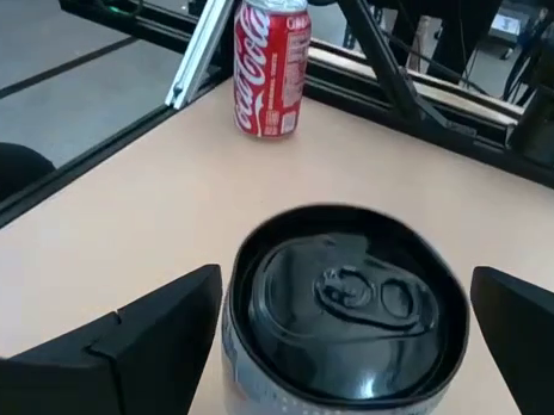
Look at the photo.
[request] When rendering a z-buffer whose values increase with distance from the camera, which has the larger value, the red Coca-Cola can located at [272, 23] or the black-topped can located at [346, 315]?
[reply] the red Coca-Cola can
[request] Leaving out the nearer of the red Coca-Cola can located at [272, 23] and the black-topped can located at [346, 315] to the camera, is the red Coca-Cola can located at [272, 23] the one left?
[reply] yes
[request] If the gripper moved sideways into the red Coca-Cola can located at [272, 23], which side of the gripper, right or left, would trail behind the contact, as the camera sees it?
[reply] right
